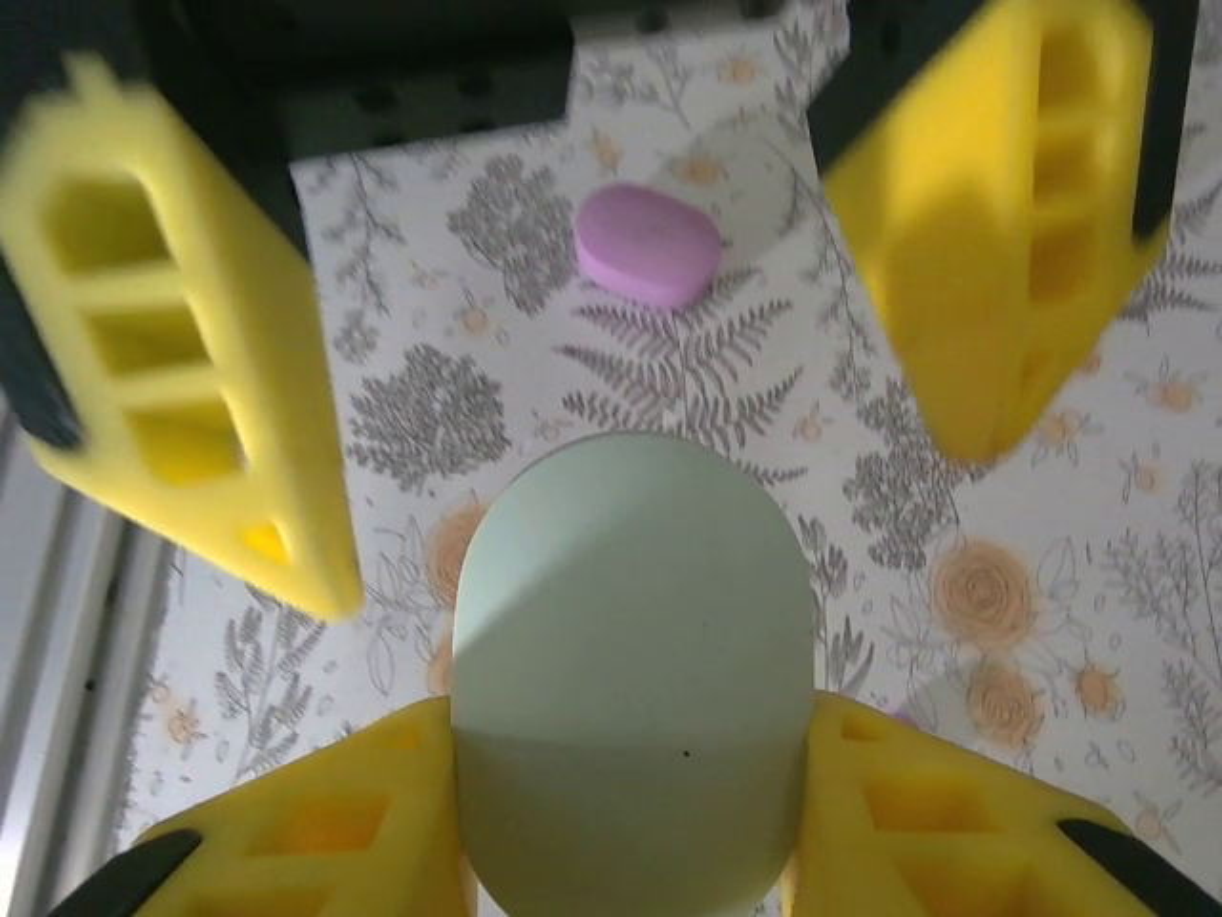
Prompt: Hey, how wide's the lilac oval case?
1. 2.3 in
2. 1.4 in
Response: 1.

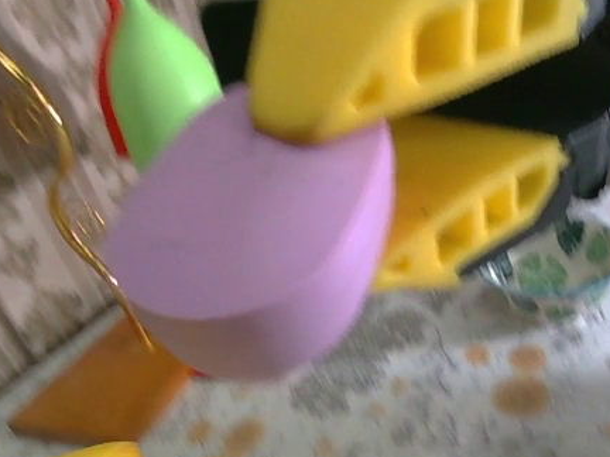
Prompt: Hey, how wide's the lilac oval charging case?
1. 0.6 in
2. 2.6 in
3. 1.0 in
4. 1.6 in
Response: 4.

